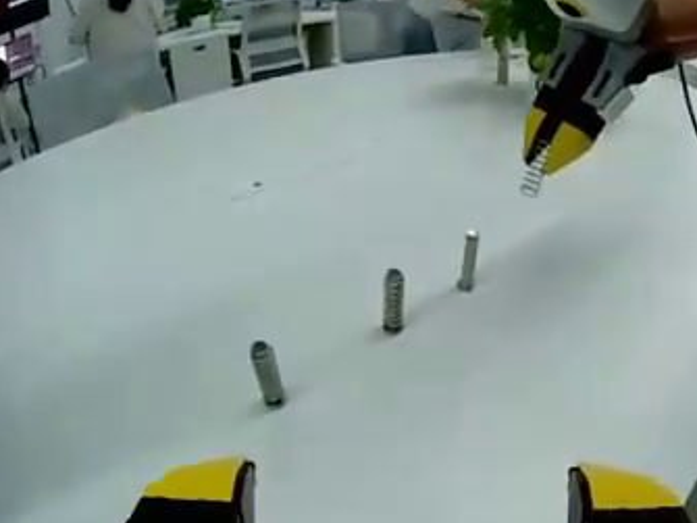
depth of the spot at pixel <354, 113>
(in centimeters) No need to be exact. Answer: 82 centimeters
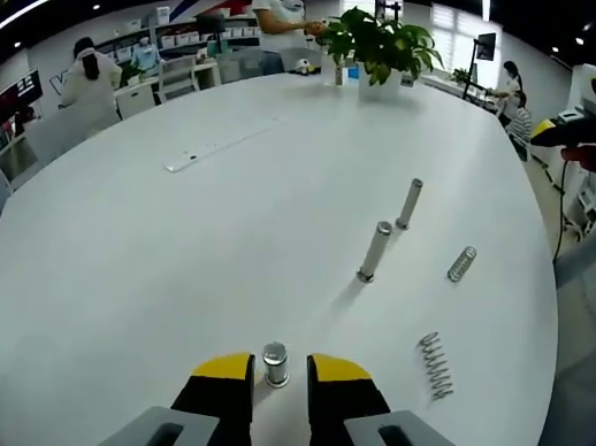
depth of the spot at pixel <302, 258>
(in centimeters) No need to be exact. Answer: 21 centimeters
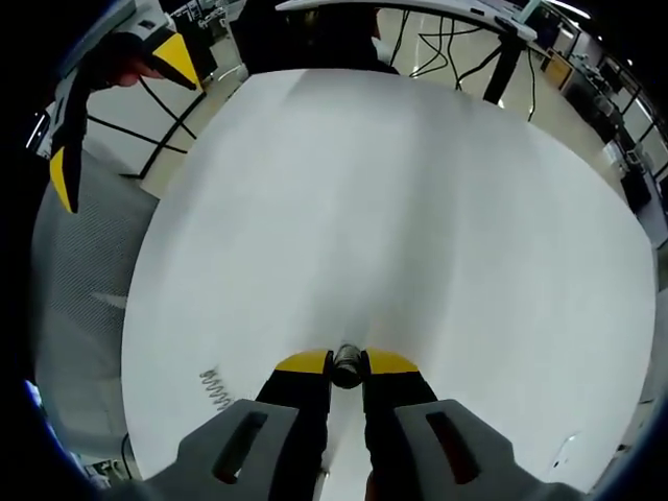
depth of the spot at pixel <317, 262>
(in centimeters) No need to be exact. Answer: 16 centimeters
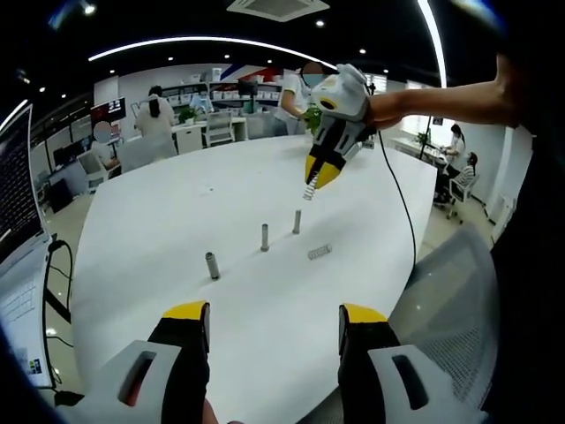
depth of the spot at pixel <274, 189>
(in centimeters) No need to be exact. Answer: 58 centimeters
